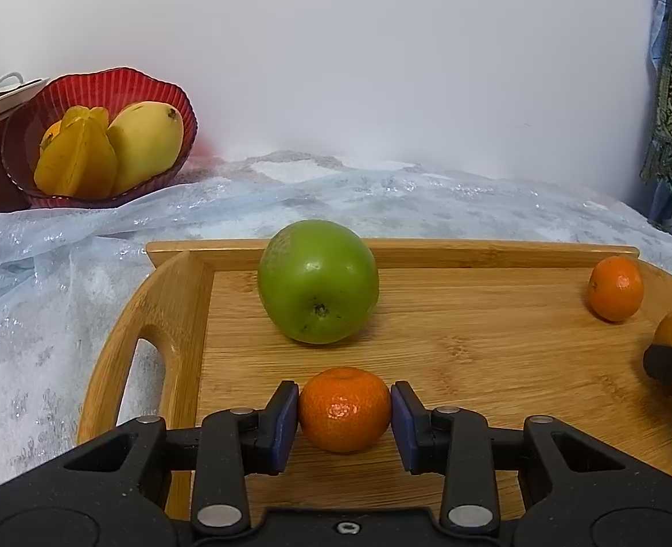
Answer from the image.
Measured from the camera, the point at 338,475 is 15.4 cm away.
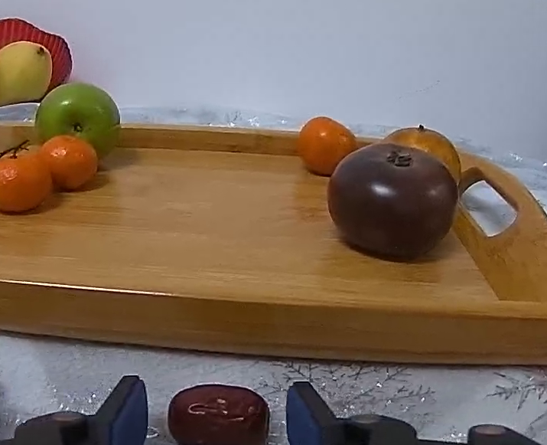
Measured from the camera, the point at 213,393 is 16.6 cm away.
